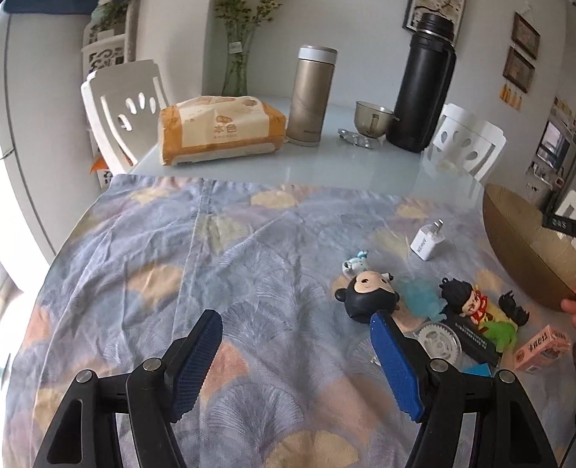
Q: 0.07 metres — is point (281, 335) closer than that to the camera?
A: no
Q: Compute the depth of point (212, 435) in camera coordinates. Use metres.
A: ~0.108 metres
